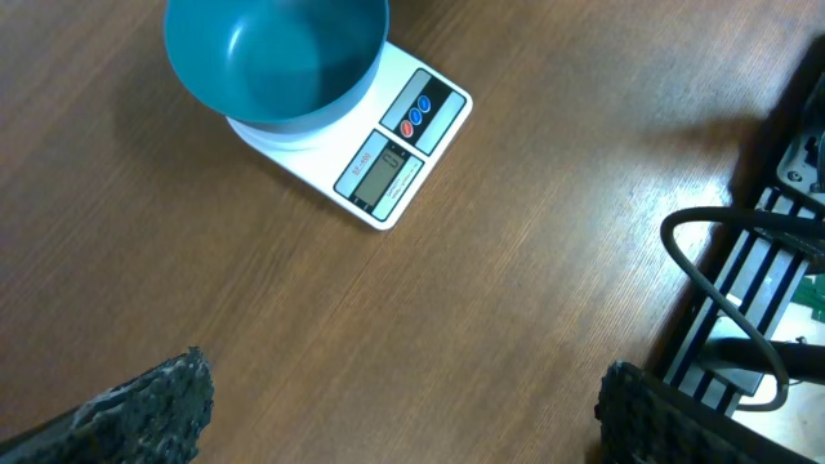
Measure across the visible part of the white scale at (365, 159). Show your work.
Physical size ≈ 15.2 cm
Edge pixels: (306, 181), (395, 47)
Apparent size = √((395 − 306)² + (181 − 47)²) = 161 px
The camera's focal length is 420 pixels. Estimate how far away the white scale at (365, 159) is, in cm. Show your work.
Depth = focal length × physical size / apparent size = 420 × 15.2 / 161 = 39.7 cm
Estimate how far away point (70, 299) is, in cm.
37.7
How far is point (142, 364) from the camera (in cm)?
36.6
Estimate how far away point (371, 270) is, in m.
0.379
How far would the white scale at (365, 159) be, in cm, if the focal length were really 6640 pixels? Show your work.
Depth = focal length × physical size / apparent size = 6640 × 15.2 / 161 = 626.9 cm
